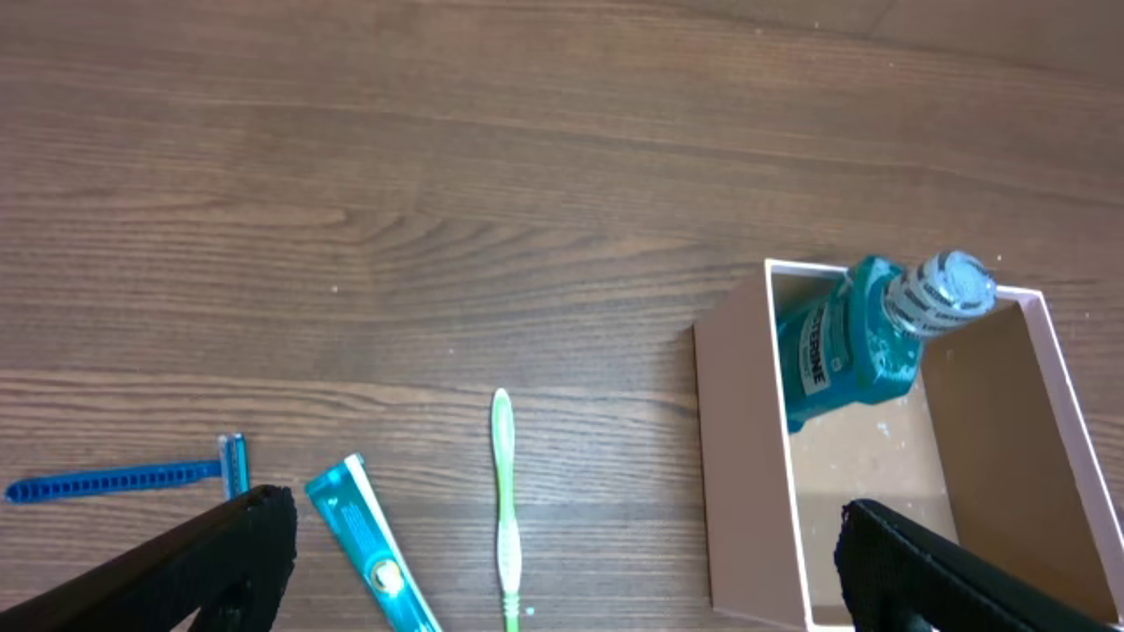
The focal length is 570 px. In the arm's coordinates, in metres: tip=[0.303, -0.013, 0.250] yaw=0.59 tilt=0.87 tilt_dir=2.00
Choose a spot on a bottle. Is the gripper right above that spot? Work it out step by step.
Bottle: pixel (852, 336)
Where the gripper would land: (474, 546)
Error right in the picture ≈ 0.173 m
Error up in the picture ≈ 0.098 m
Picture right, in the arm's axes = (cos(yaw), sin(yaw)) = (cos(0.59), sin(0.59)) = (0.831, 0.556)
Picture up, in the arm's axes = (-sin(yaw), cos(yaw)) = (-0.556, 0.831)
Move = error right × picture right + error up × picture up = 0.173 × (0.831, 0.556) + 0.098 × (-0.556, 0.831) = (0.089, 0.178) m
Target = tip + move = (0.303, -0.013) + (0.089, 0.178) = (0.392, 0.165) m
Distance to move = √(0.089² + 0.178²) = 0.199 m
Lined up (within 0.02 m)? 0.199 ≥ 0.02, so no
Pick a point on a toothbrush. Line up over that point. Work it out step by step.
Toothbrush: pixel (510, 553)
Where the gripper would land: (474, 546)
Error right in the picture ≈ 0.019 m
Error up in the picture ≈ -0.003 m
Picture right, in the arm's axes = (cos(yaw), sin(yaw)) = (cos(0.59), sin(0.59)) = (0.831, 0.556)
Picture up, in the arm's axes = (-sin(yaw), cos(yaw)) = (-0.556, 0.831)
Move = error right × picture right + error up × picture up = 0.019 × (0.831, 0.556) + (-0.003) × (-0.556, 0.831) = (0.017, 0.008) m
Target = tip + move = (0.303, -0.013) + (0.017, 0.008) = (0.320, -0.005) m
Distance to move = √(0.017² + 0.008²) = 0.019 m
Already lined up (within 0.02 m)? 0.019 < 0.02, so yes
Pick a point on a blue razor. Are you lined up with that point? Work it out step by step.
Blue razor: pixel (162, 474)
Where the gripper would land: (474, 546)
Error right in the picture ≈ -0.174 m
Error up in the picture ≈ 0.033 m
Picture right, in the arm's axes = (cos(yaw), sin(yaw)) = (cos(0.59), sin(0.59)) = (0.831, 0.556)
Picture up, in the arm's axes = (-sin(yaw), cos(yaw)) = (-0.556, 0.831)
Move = error right × picture right + error up × picture up = -0.174 × (0.831, 0.556) + 0.033 × (-0.556, 0.831) = (-0.163, -0.069) m
Target = tip + move = (0.303, -0.013) + (-0.163, -0.069) = (0.140, -0.082) m
Distance to move = √((-0.163)² + (-0.069)²) = 0.177 m
Lined up (within 0.02 m)? 0.177 ≥ 0.02, so no
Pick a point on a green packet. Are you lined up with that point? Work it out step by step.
Green packet: pixel (341, 494)
Where the gripper would land: (474, 546)
Error right in the picture ≈ -0.077 m
Error up in the picture ≈ 0.027 m
Picture right, in the arm's axes = (cos(yaw), sin(yaw)) = (cos(0.59), sin(0.59)) = (0.831, 0.556)
Picture up, in the arm's axes = (-sin(yaw), cos(yaw)) = (-0.556, 0.831)
Move = error right × picture right + error up × picture up = -0.077 × (0.831, 0.556) + 0.027 × (-0.556, 0.831) = (-0.079, -0.020) m
Target = tip + move = (0.303, -0.013) + (-0.079, -0.020) = (0.224, -0.033) m
Distance to move = √((-0.079)² + (-0.020)²) = 0.081 m
Lined up (within 0.02 m)? 0.081 ≥ 0.02, so no
